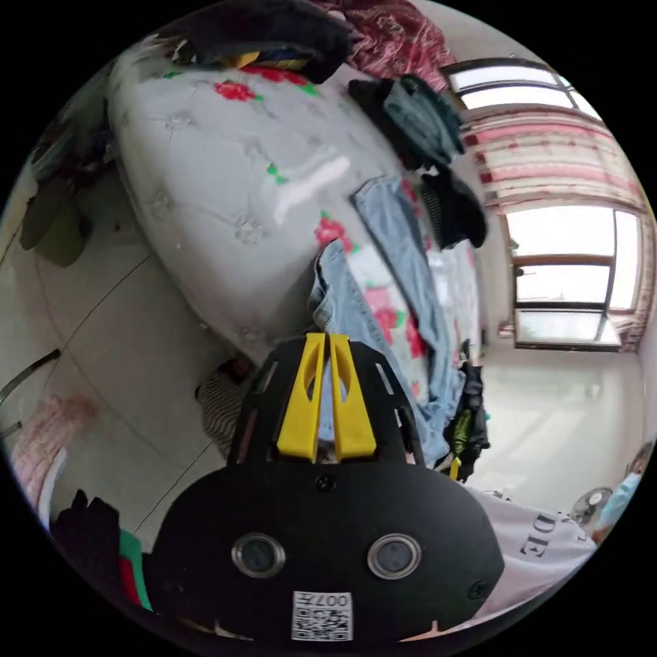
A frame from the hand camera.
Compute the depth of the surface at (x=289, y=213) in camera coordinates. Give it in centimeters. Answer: 37.2 cm
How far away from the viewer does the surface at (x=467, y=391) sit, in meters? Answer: 1.514 m
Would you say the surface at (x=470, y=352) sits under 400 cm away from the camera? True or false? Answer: true
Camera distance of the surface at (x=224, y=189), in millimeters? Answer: 268 mm
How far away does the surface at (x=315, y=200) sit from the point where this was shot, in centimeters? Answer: 42.3 cm
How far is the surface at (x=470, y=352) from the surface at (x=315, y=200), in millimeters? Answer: 2048 mm
